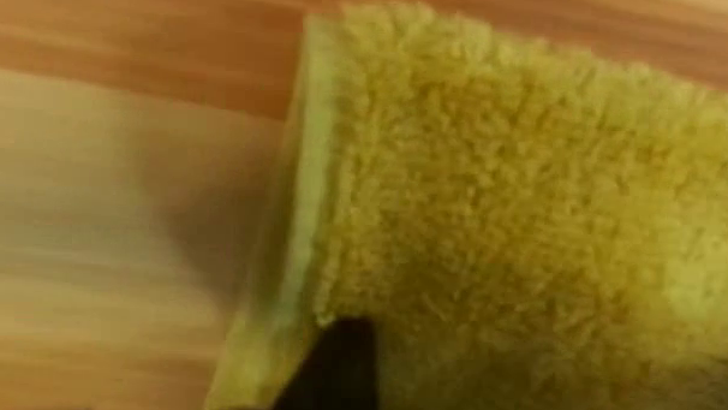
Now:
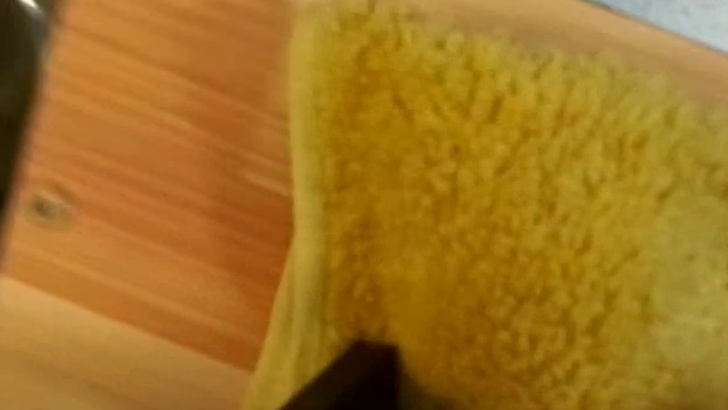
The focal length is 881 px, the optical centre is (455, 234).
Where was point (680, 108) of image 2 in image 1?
moved
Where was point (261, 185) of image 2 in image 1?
out of view
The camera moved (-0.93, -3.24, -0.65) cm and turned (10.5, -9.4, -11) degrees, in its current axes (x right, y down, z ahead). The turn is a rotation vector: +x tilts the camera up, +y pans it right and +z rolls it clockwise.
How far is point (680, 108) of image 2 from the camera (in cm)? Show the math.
In image 1: it moved, so can't triangulate
Depth ≈ 12.6 cm
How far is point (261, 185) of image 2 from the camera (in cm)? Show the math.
In image 1: out of view, so can't triangulate
Depth ≈ 14.6 cm
